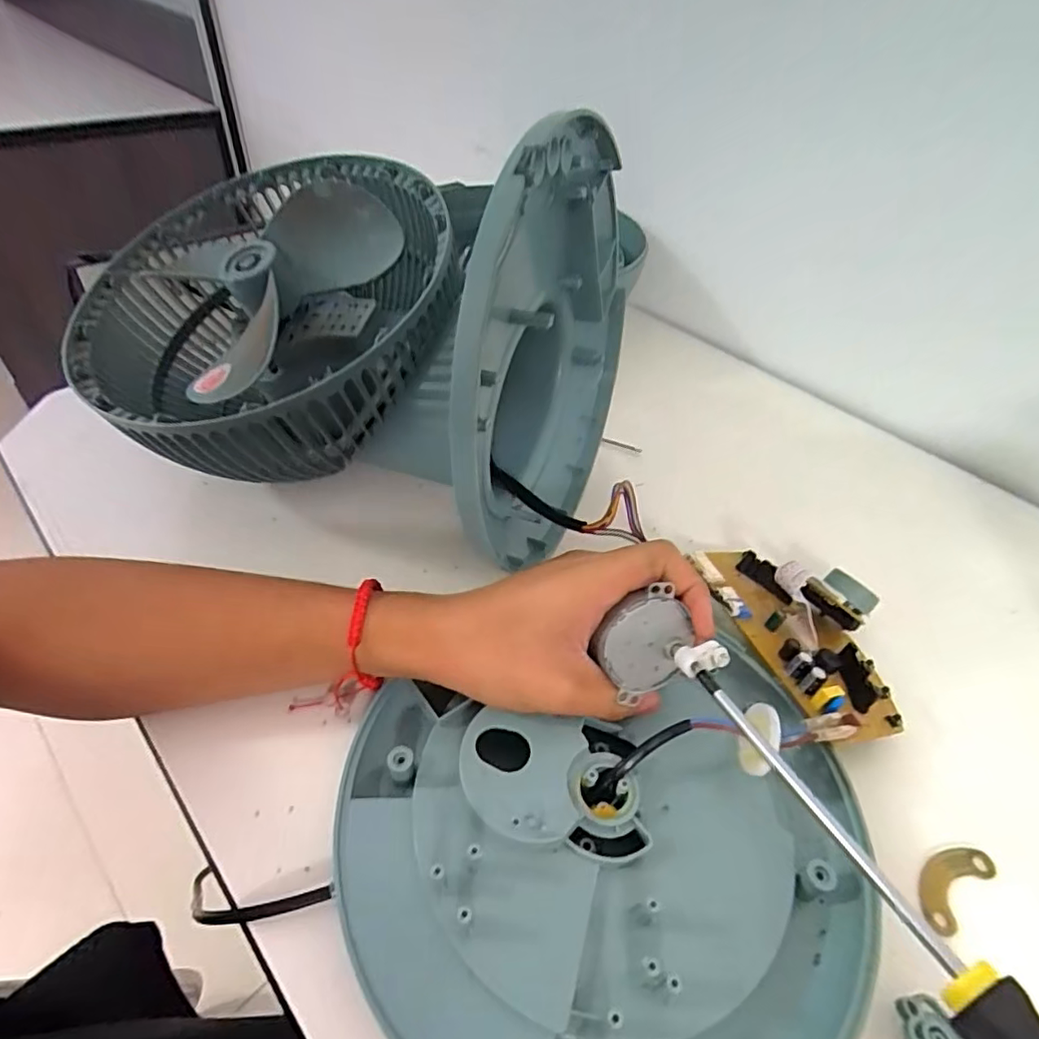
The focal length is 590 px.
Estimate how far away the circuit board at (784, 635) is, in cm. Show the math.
Edges: (741, 550), (891, 737)
Real size ≈ 14.3 cm
Size in the image = sqrt((891 - 741)^2 + (737 - 550)^2) = 240 px
Distance from the camera = focal length * real size / size in the image = 590 * 14.3 / 240 = 35.2 cm
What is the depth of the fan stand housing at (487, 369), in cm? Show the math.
Edges: (599, 114), (427, 479)
Real size ≈ 26.1 cm
Size in the image = sqrt((599 - 427)^2 + (479 - 114)^2) = 403 px
Distance from the camera = focal length * real size / size in the image = 590 * 26.1 / 403 = 38.2 cm
